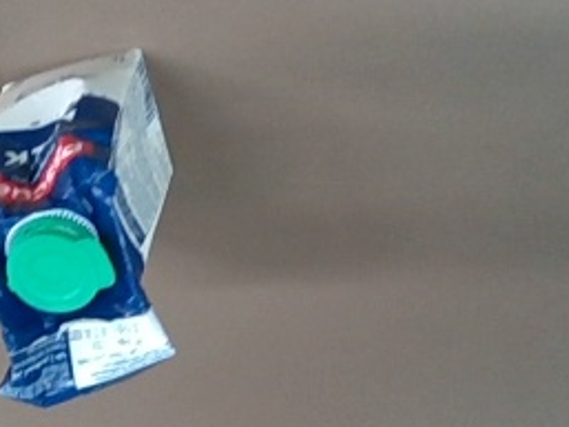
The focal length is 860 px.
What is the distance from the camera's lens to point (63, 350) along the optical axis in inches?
11.08

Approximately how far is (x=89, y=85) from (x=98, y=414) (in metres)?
0.247

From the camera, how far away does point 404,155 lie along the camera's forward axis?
47.8 cm

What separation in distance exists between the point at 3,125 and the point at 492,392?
13.81 inches

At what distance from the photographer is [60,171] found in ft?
0.928

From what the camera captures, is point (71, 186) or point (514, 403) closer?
point (71, 186)

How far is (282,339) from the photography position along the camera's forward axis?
51.2 centimetres

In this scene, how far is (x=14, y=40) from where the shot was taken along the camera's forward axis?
1.397 ft

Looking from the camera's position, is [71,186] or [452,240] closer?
[71,186]

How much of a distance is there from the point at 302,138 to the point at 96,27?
0.122 metres

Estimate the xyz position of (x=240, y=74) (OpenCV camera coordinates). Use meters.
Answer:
(-0.024, -0.072, 0.449)

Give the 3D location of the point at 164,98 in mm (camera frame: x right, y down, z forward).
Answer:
(-63, -60, 448)

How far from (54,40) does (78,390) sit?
21.1cm

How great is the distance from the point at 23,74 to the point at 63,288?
19.9 cm

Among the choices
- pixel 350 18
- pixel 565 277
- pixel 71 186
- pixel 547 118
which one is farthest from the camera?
pixel 565 277

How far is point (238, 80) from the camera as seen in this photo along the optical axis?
0.450m

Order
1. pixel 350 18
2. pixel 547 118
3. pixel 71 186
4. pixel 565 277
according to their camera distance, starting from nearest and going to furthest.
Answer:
pixel 71 186, pixel 350 18, pixel 547 118, pixel 565 277

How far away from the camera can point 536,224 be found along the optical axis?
505mm

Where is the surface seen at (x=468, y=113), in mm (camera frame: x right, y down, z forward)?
(96, -52, 475)

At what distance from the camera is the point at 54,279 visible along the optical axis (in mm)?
268

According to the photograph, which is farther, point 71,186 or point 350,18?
point 350,18

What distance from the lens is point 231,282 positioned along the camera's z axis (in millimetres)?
493

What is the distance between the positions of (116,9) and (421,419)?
31.1 cm
